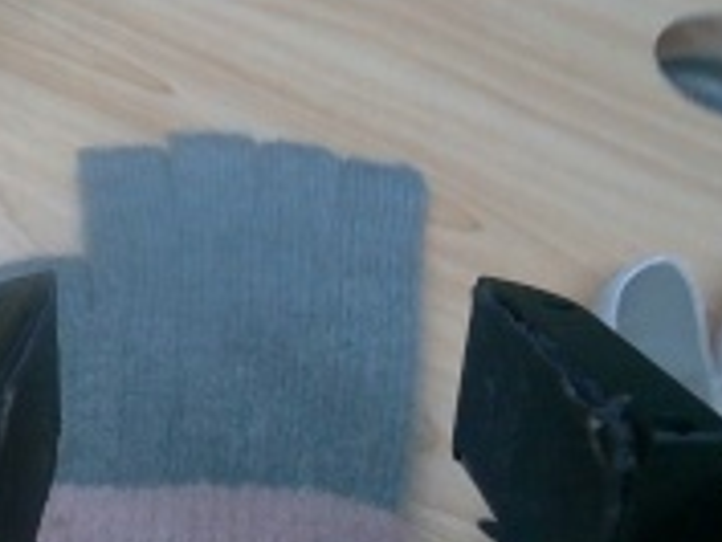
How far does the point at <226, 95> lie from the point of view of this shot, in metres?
~0.267 metres
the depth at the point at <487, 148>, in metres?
~0.268 metres
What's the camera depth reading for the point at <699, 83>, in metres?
~0.297 metres
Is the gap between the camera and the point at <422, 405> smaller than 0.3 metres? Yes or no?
yes
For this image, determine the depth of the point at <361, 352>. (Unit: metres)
~0.207 metres
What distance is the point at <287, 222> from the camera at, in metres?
~0.228 metres
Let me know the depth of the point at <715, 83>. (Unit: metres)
~0.298 metres
